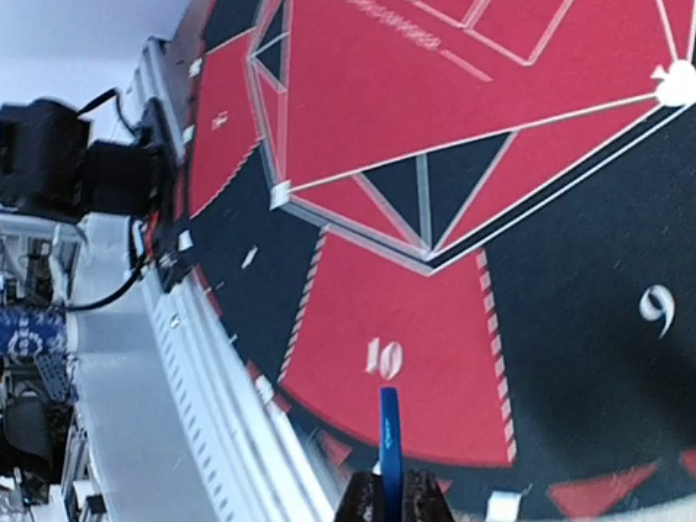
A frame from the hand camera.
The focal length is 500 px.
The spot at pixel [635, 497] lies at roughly 0.12 meters from the camera.
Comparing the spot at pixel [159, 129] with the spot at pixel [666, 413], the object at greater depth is the spot at pixel [159, 129].
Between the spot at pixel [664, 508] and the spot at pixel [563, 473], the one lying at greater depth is the spot at pixel [563, 473].
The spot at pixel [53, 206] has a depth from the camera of 0.33 meters.
